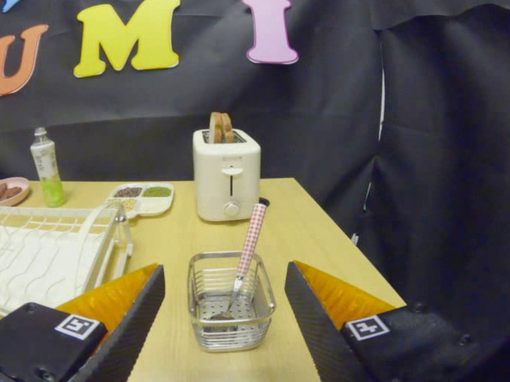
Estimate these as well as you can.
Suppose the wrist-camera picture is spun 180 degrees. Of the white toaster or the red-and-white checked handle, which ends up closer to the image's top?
The red-and-white checked handle.
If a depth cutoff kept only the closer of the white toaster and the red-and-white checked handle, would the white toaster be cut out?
Yes.
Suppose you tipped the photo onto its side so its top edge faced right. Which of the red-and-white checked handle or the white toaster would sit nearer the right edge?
The white toaster.
